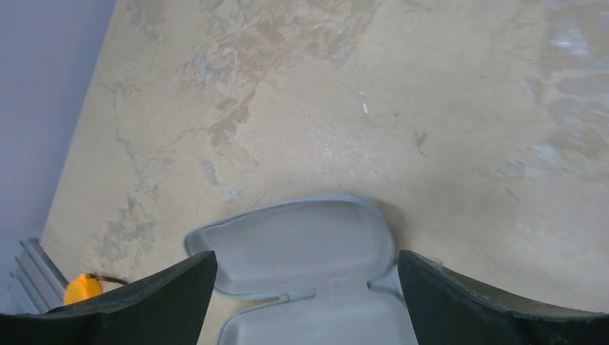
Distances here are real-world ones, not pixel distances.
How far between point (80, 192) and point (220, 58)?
308 millimetres

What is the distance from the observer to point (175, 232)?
35.4 centimetres

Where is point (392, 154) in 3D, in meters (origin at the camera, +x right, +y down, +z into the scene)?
(0.065, -0.018, 0.246)

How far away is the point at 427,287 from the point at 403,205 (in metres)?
0.14

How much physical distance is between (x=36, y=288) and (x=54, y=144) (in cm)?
22.7

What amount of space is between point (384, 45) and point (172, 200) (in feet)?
0.92

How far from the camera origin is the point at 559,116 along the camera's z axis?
0.20 metres

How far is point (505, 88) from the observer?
0.21 metres

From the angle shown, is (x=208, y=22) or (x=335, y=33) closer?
(x=335, y=33)

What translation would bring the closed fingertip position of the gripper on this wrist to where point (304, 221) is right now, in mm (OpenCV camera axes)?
(-3, 2, 124)

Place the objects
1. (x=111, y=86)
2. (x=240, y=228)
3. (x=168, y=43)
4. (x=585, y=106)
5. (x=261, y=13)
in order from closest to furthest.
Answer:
(x=585, y=106)
(x=240, y=228)
(x=261, y=13)
(x=168, y=43)
(x=111, y=86)

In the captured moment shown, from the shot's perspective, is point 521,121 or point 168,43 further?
point 168,43

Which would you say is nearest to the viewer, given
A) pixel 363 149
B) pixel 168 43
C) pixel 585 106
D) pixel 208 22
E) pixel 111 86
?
pixel 585 106

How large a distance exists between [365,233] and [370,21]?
17.7 centimetres

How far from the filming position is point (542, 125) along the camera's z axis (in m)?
0.20

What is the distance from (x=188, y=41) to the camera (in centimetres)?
36.7

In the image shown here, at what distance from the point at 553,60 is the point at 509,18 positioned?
1.64 inches

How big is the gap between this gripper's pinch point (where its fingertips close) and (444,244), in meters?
0.13

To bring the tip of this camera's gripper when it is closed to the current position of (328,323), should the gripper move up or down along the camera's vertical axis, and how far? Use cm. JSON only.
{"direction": "down", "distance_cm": 8.7}

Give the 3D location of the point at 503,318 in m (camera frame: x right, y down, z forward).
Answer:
(0.042, 0.030, 0.066)

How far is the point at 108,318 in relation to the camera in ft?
0.22

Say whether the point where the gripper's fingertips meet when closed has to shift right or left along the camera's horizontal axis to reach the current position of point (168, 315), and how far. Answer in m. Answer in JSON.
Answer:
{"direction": "left", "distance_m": 0.041}

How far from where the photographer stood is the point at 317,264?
0.27 meters

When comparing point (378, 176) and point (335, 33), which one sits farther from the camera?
point (335, 33)

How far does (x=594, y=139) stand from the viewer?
189 millimetres

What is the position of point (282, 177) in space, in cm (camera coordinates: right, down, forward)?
(-2.6, 0.1, 29.2)

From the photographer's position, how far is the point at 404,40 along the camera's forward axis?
248 mm
